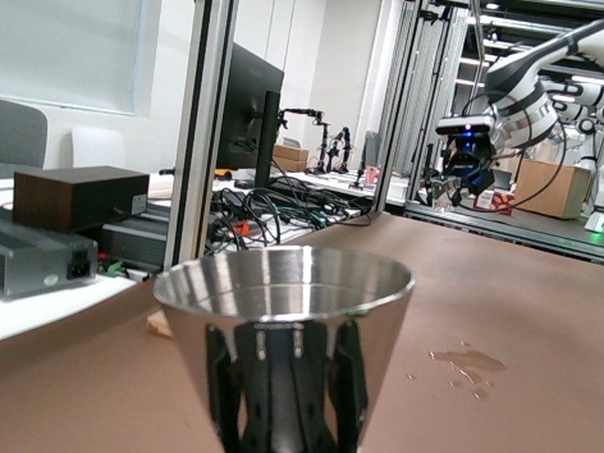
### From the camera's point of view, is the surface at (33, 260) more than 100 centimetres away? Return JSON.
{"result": false}

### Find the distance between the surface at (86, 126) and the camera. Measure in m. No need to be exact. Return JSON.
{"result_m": 2.70}

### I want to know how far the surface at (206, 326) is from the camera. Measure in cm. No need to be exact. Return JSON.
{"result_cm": 8}

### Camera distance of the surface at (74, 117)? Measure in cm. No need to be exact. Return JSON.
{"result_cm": 263}

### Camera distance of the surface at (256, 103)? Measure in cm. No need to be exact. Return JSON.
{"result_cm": 143}

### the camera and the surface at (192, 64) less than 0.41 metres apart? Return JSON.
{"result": false}

